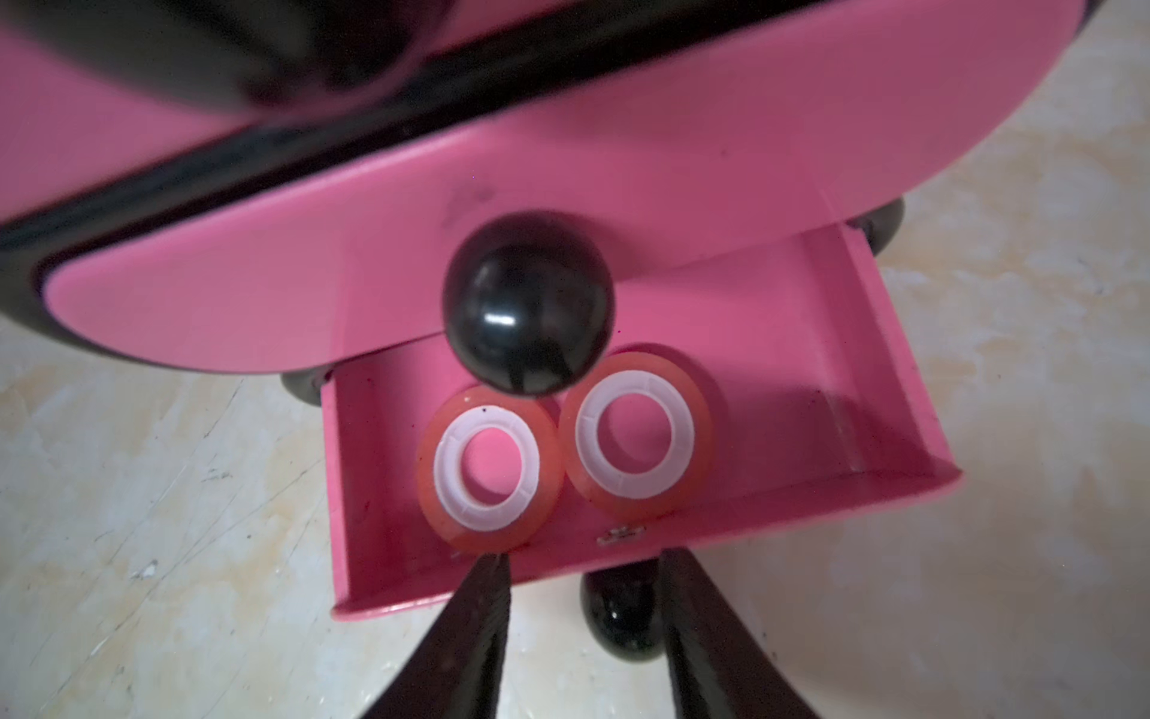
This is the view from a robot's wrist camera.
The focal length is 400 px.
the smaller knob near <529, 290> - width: 2.8 cm
